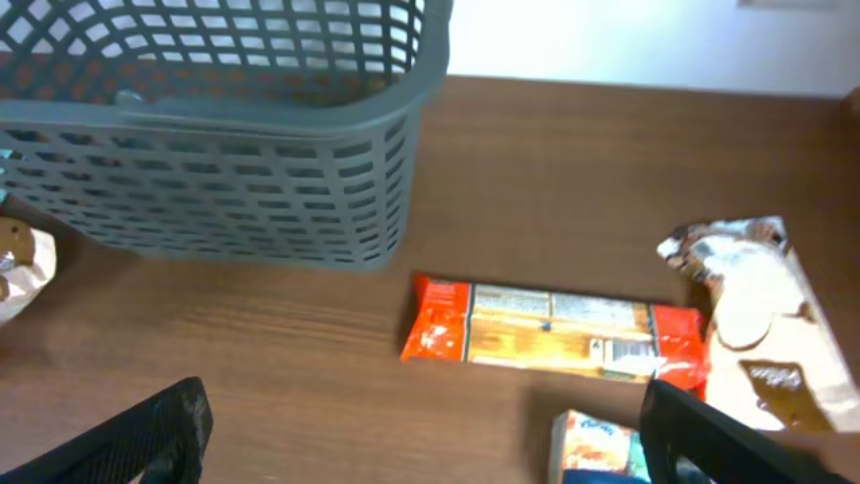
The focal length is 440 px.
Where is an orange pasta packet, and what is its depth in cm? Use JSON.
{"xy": [491, 324], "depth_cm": 43.2}
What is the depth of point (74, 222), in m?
0.417
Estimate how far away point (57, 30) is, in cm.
45.0
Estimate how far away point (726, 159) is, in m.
0.579
